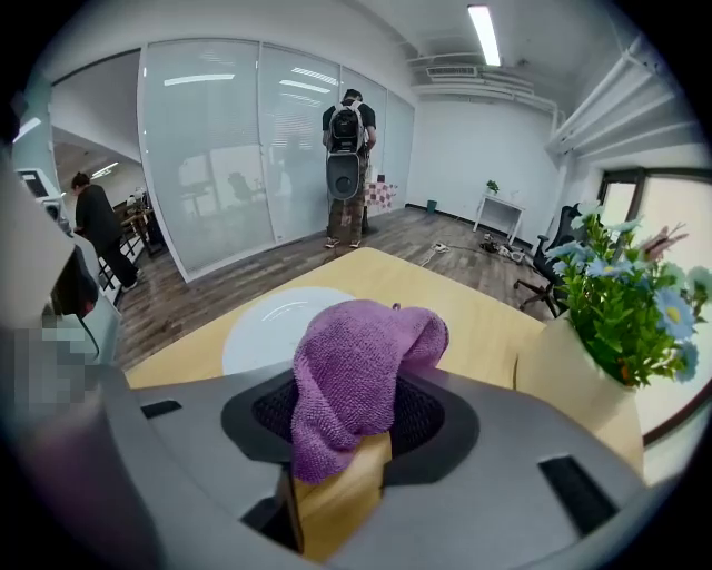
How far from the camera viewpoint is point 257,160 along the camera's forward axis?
4.672ft

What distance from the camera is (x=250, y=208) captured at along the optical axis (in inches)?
63.61

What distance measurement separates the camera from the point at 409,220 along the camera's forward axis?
3015mm

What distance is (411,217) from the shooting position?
125.99 inches

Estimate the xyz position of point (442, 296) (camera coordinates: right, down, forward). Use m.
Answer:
(0.130, 0.024, 0.221)

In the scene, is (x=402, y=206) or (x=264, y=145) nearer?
(x=264, y=145)

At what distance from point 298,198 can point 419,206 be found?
314.8 cm

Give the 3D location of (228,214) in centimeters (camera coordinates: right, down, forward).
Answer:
(-126.5, -68.1, 146.7)

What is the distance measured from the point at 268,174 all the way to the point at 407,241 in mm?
1915

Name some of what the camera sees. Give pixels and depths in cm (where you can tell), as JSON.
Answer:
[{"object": "cloth", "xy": [357, 374]}, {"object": "plate", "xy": [278, 328], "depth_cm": 15.4}]

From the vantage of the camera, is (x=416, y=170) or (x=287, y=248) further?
(x=416, y=170)

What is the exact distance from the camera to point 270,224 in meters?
1.867

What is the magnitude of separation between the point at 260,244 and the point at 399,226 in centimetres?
213.2

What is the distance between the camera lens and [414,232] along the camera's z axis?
2.526m

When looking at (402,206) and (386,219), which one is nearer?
(386,219)

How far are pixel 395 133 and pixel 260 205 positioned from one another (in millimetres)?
2900

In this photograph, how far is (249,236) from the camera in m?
1.739

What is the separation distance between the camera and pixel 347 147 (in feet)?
4.441
